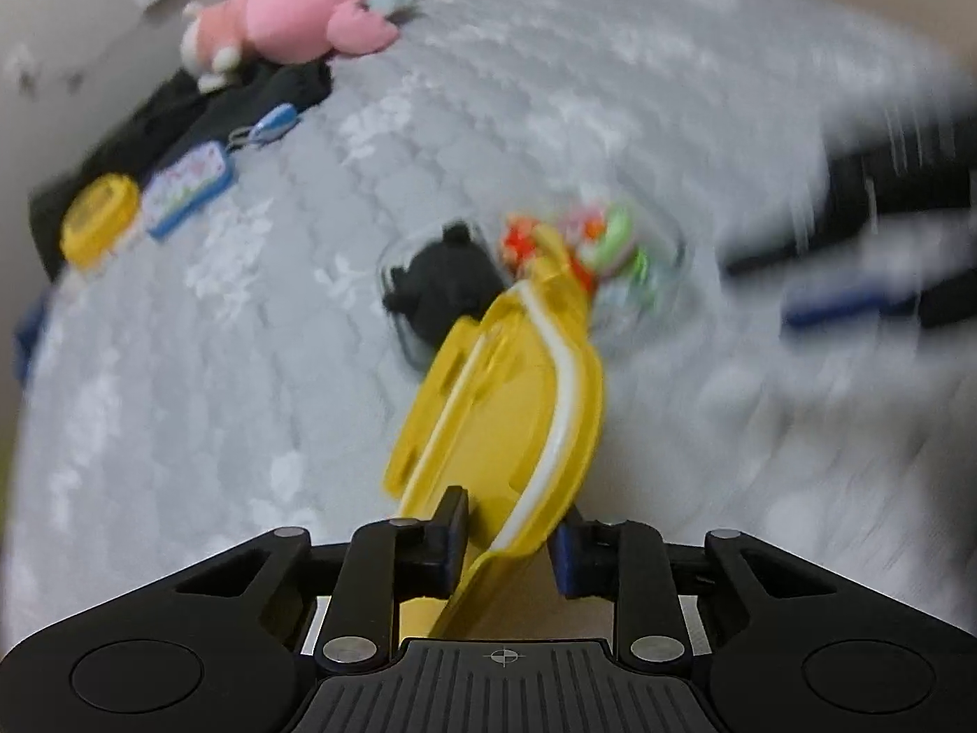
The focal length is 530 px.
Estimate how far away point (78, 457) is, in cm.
39.8
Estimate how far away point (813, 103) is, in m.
0.434
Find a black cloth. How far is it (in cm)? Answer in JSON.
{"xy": [177, 119], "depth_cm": 72.3}
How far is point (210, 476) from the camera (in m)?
0.344
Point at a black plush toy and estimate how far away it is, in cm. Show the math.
Position in the image: (453, 280)
Endpoints: (406, 318), (487, 253)
Apparent span = √((487 - 406)² + (318 - 253)²) = 104 px
True span ≈ 6.6 cm
Distance from the camera = focal length · true span / apparent span = 530 · 6.6 / 104 = 33.6 cm
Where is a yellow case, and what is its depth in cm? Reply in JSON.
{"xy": [103, 211], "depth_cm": 61.0}
